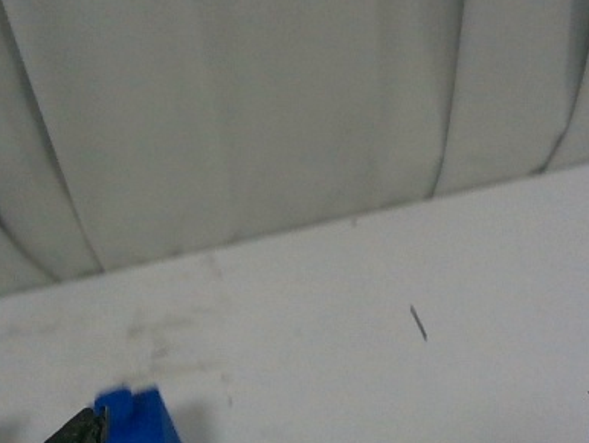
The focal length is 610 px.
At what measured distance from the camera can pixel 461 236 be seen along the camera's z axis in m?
0.562

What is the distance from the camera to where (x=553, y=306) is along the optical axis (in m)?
0.472

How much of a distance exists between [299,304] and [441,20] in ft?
0.834

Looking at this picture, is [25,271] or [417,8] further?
[25,271]

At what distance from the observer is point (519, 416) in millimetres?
392

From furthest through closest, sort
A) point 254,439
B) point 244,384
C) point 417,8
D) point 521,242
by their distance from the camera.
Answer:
point 521,242
point 417,8
point 244,384
point 254,439

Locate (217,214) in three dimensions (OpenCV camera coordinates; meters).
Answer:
(-0.072, -0.006, 0.569)

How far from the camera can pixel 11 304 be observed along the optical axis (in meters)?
0.570

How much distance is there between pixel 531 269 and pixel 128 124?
0.350 meters

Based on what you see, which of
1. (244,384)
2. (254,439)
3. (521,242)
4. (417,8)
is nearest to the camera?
(254,439)

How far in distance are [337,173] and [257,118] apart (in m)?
0.099

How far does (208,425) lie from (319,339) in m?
0.111

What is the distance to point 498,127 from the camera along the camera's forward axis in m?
0.565

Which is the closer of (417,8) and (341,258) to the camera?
(417,8)

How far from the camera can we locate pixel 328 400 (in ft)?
1.388

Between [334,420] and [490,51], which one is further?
[490,51]

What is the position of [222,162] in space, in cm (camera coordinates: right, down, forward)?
(-6.3, -5.0, 52.9)

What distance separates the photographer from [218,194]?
552 mm

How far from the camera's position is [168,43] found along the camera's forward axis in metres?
0.455

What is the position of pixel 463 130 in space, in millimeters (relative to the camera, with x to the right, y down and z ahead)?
(151, -80, 557)

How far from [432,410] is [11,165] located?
1.222ft

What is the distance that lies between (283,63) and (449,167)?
0.658ft

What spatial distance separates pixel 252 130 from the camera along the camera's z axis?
0.515 metres
